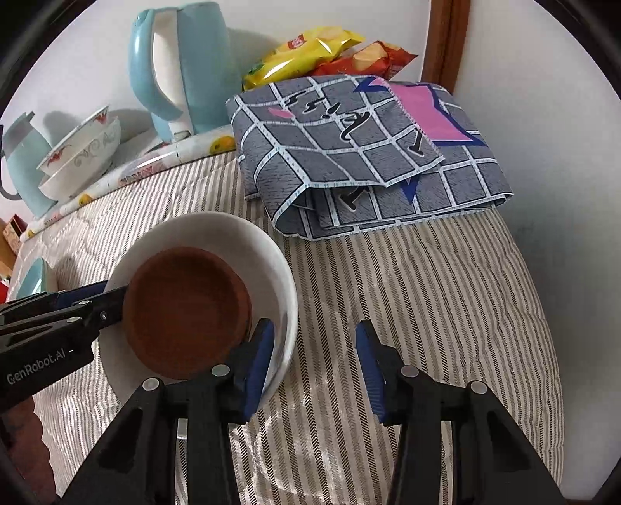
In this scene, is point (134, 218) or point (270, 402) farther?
point (134, 218)

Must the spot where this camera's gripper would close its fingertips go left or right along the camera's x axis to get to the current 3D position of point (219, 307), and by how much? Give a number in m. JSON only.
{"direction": "left", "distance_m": 0.054}

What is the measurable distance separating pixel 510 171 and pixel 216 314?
0.433 meters

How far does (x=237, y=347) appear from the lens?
8.8cm

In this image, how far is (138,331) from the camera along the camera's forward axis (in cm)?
9.8

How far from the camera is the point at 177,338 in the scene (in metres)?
0.108

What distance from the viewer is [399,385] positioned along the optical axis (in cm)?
7.1

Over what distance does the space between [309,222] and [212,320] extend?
10.6cm

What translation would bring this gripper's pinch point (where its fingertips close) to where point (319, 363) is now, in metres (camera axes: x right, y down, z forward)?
(0.001, 0.027, 0.015)

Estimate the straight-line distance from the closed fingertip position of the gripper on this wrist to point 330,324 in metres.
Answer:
0.029

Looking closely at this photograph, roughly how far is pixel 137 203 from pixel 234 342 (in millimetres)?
235

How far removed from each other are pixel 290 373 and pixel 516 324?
19.1 centimetres

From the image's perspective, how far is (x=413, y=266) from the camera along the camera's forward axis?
177 millimetres

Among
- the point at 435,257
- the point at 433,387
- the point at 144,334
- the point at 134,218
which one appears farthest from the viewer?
the point at 134,218

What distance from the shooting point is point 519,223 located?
10.88 inches

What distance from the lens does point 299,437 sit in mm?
121

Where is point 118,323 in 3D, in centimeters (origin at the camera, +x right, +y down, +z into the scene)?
(-11.8, 3.5, 10.4)

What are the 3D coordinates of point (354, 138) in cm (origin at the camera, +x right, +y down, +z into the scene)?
(3.6, -11.5, 19.6)

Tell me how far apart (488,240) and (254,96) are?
27.3 centimetres

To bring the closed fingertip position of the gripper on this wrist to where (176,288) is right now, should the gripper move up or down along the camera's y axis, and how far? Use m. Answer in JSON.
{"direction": "up", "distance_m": 0.023}

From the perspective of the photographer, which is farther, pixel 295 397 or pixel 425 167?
pixel 425 167

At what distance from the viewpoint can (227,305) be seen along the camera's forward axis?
4.80 inches

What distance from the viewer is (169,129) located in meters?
0.235

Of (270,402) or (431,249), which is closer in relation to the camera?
(270,402)

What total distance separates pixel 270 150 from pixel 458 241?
0.574 feet

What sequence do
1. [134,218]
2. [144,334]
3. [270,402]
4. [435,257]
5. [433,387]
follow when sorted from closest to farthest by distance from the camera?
[433,387]
[144,334]
[270,402]
[435,257]
[134,218]

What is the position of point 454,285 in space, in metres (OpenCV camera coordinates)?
(0.111, 0.016, 0.169)
